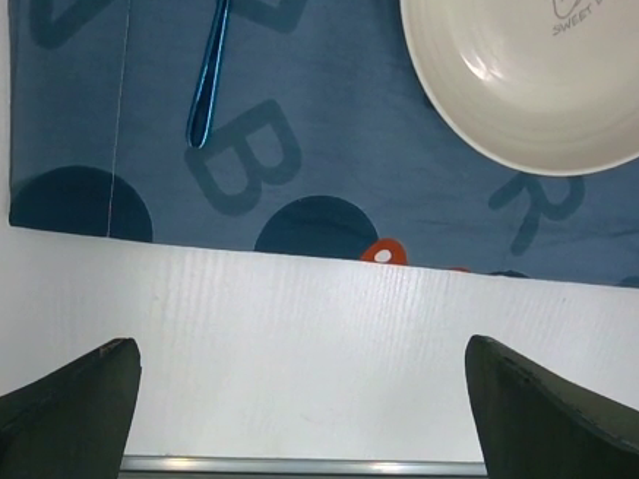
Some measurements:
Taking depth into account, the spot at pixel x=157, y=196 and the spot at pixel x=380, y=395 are 18.7 centimetres apart.
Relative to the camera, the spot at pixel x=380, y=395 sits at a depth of 36.4 centimetres.
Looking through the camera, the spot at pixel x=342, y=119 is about 30.4 centimetres away.
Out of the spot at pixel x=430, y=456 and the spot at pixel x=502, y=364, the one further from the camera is the spot at pixel x=430, y=456.
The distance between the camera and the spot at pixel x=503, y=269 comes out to 35.0 centimetres.
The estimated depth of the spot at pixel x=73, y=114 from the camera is 27.9 centimetres.
